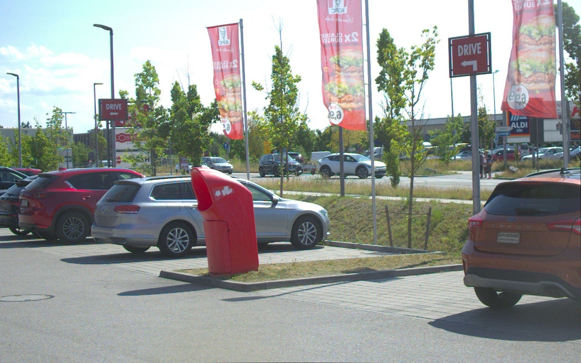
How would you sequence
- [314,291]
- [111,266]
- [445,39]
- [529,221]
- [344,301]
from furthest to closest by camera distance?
[445,39]
[111,266]
[314,291]
[344,301]
[529,221]

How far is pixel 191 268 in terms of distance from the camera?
16681 millimetres

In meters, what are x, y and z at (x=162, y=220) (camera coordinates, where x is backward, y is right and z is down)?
(-18.18, -2.21, 0.75)

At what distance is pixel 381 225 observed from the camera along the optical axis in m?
31.9

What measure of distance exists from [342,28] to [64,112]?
42723 millimetres

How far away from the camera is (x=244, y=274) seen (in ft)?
46.1

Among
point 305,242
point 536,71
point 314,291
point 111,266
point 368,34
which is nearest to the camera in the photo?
point 314,291

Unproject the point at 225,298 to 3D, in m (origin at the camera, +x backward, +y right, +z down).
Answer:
(-12.72, -0.77, 1.47)

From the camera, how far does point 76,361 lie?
28.0 feet

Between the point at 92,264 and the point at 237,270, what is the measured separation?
4.42 meters

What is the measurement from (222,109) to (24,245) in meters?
16.4

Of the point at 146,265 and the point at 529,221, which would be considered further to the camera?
the point at 146,265

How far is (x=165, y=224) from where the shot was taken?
59.7 ft

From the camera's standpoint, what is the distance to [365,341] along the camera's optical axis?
9.40m

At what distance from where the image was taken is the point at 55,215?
73.0ft

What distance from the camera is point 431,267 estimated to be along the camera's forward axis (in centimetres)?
1536

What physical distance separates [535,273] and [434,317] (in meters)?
1.37

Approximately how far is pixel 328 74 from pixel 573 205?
19.6 m

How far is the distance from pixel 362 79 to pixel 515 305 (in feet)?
60.5

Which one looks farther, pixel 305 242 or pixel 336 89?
pixel 336 89

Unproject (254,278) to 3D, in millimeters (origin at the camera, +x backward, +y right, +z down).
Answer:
(-13975, -455, 1351)

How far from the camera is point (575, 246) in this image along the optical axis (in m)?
9.75

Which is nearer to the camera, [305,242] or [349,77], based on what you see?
[305,242]
